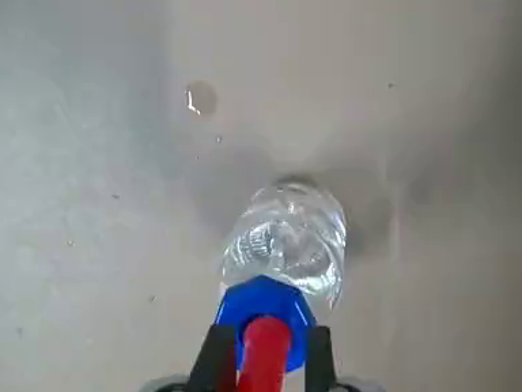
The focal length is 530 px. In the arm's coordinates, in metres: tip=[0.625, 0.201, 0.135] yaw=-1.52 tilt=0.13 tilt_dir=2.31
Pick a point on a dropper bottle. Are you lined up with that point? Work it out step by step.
Dropper bottle: pixel (279, 240)
Where the gripper would land: (272, 351)
Gap right in the picture ≈ -0.007 m
Gap up in the picture ≈ 0.012 m
Picture right, in the arm's axes = (cos(yaw), sin(yaw)) = (cos(-1.52), sin(-1.52)) = (0.051, -0.999)
Picture up, in the arm's axes = (-sin(yaw), cos(yaw)) = (0.999, 0.051)
Move = gap right · picture right + gap up · picture up = -0.007 · (0.051, -0.999) + 0.012 · (0.999, 0.051) = (0.012, 0.008) m
Goal = tip + move = (0.625, 0.201) + (0.012, 0.008) = (0.637, 0.209) m
Length of the move = √(0.012² + 0.008²) = 0.014 m
Lined up (within 0.02 m)? 0.014 < 0.02, so yes
